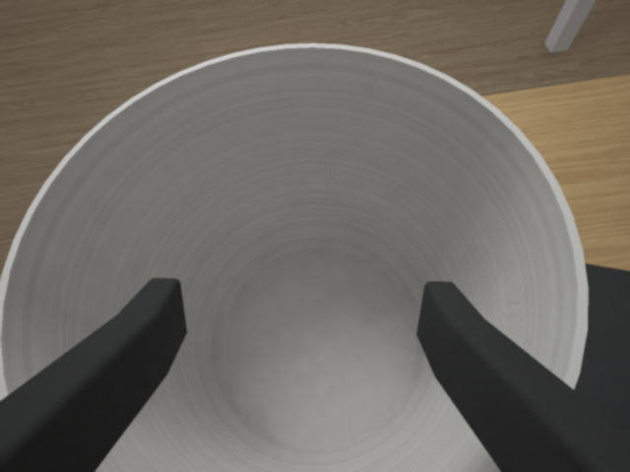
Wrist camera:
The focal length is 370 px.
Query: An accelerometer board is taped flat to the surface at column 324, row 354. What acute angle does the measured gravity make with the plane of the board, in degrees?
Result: 90°
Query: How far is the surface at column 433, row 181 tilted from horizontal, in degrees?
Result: 86°
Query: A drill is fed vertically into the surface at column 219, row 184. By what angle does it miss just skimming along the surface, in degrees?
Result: 6°
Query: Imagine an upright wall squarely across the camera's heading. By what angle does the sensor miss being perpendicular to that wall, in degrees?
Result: 28°
